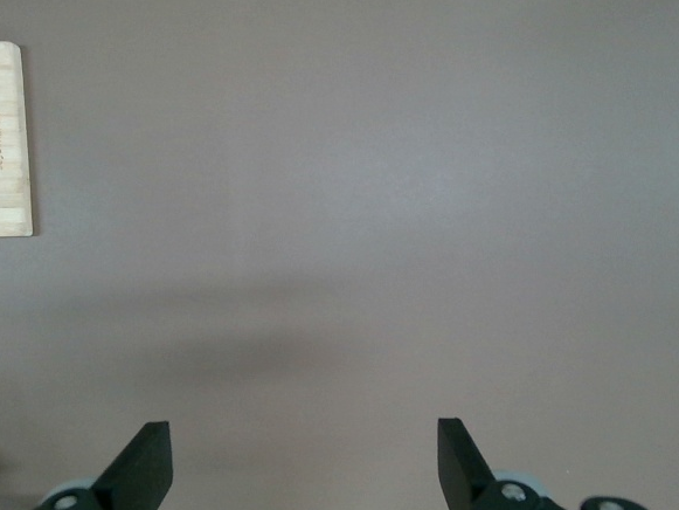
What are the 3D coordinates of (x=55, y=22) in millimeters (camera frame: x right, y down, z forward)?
(-356, -290, 561)

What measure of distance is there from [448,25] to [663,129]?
305 mm

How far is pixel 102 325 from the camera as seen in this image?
0.582 metres

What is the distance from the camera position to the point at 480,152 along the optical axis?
1.891 ft

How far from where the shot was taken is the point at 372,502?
0.600 metres

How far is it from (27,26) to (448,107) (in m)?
0.537

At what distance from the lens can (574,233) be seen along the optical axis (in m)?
0.584

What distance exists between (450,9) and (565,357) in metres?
0.469

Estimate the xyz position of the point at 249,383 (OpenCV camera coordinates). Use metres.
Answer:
(-0.118, 0.168, 0.588)

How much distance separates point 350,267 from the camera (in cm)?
58.2

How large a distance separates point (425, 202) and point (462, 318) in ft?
0.516

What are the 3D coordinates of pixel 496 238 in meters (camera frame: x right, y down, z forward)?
(0.201, -0.022, 0.583)

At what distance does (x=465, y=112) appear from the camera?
57.4 cm

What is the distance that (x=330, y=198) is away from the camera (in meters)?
0.577

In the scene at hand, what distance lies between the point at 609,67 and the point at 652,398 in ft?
1.425

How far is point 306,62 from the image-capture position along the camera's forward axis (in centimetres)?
56.8

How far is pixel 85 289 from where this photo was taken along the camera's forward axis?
579 mm

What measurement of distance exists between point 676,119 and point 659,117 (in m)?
0.021
